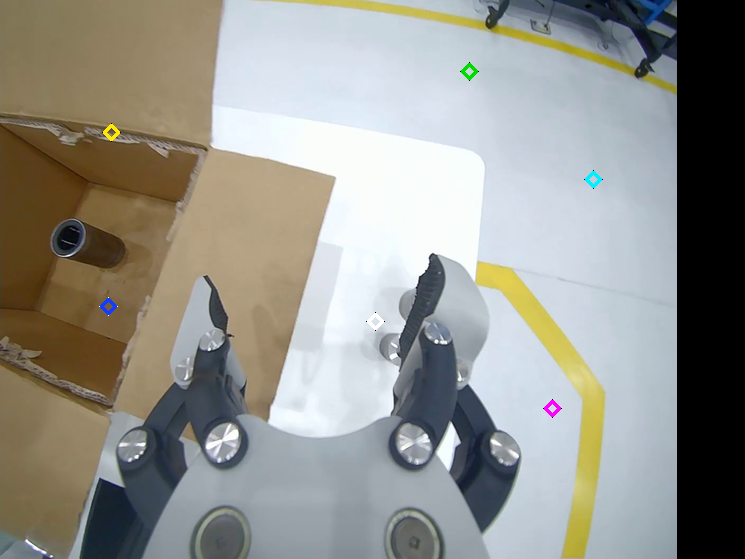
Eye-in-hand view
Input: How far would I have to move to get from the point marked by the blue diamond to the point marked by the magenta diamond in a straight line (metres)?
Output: around 1.27m
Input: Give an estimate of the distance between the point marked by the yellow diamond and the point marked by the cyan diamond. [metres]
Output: around 1.66m
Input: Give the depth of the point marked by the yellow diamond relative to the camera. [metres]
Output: around 0.24m
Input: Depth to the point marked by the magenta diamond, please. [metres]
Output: around 0.80m
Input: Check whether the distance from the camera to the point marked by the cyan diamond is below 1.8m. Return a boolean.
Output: true
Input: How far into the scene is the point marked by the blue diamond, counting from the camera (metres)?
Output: around 0.35m
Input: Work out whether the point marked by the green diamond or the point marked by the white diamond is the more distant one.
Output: the point marked by the green diamond
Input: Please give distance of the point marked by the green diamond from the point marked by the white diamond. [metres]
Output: around 1.52m
